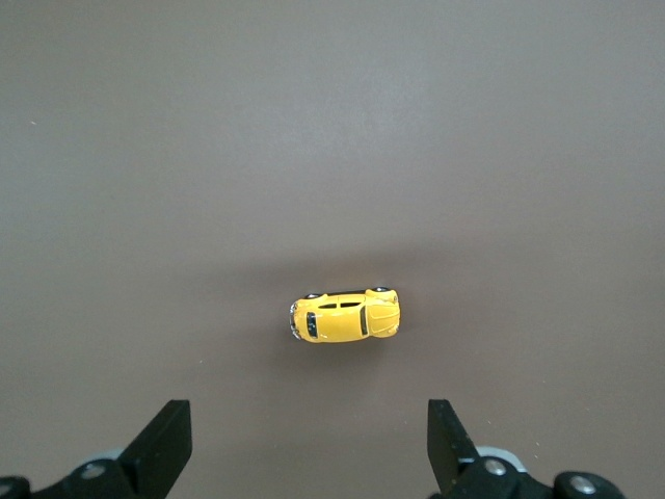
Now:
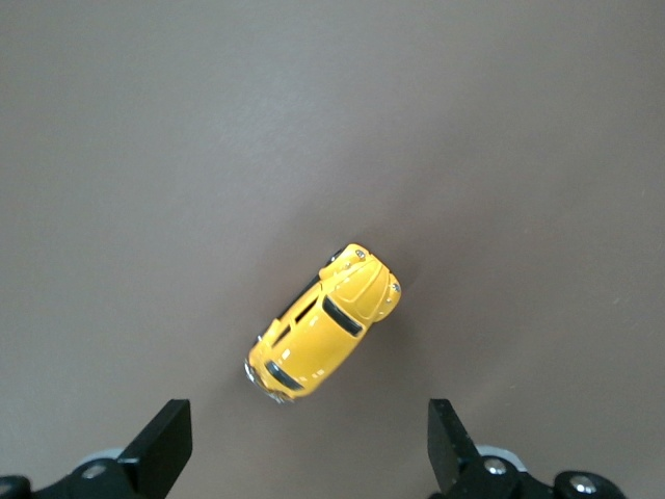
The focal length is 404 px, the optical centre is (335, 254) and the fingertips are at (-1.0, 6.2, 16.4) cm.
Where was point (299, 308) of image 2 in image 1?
[345, 299]
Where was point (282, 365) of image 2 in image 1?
[316, 319]
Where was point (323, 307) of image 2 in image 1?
[360, 310]
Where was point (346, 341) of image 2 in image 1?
[356, 334]
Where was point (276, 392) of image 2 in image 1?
[299, 332]
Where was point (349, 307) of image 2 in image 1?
[370, 320]
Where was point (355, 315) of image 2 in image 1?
[369, 326]
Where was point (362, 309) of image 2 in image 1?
[374, 325]
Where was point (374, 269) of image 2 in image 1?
[394, 311]
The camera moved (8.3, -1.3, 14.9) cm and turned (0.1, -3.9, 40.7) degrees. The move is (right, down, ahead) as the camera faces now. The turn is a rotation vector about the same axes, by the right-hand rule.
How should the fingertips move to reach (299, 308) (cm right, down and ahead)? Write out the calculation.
Match in image 1: (345, 299)
Lens distortion: small
Corrected for the turn = (345, 299) rotated by (-0.1, 3.9, -40.7) degrees = (398, 273)
Shift in x = 398 - 299 = 99 px
Pixels from centre = 398 - 335 = 63 px
Depth = (focal length × move right - pixels from centre × move ahead) / shift = (404 × 8.3 - 63 × 14.9) / 99 = (3353.2 - 938.7) / 99 = 2414.5 / 99 = 24.4 cm
Right of the camera = (x - centre x) × depth / focal length = (299 - 335) × 24.4 / 404 = -2.2 cm
Down from the camera = (y - centre y) × depth / focal length = (308 - 254) × 24.4 / 404 = 3.3 cm
From the fingertips = (right, down, depth) - fingertips = (-2.2, 3.3, 24.4) - (-1.0, 6.2, 16.4) = (-1.2, -2.9, 8.0) cm
Is that point where the fingertips would close? no
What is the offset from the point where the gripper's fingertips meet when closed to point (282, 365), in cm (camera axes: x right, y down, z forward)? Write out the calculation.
Match in image 1: (316, 319)
Lens distortion: small
Corrected for the turn = (316, 319) rotated by (-0.1, 3.9, -40.7) degrees = (389, 307)
Shift in x = 389 - 282 = 107 px
Pixels from centre = 389 - 335 = 54 px
Depth = (focal length × move right - pixels from centre × move ahead) / shift = (404 × 8.3 - 54 × 14.9) / 107 = (3353.2 - 804.6) / 107 = 2548.6 / 107 = 23.8 cm
Right of the camera = (x - centre x) × depth / focal length = (282 - 335) × 23.8 / 404 = -3.1 cm
Down from the camera = (y - centre y) × depth / focal length = (365 - 254) × 23.8 / 404 = 6.5 cm
From the fingertips = (right, down, depth) - fingertips = (-3.1, 6.5, 23.8) - (-1.0, 6.2, 16.4) = (-2.1, 0.3, 7.4) cm
Is that point where the fingertips would close? no
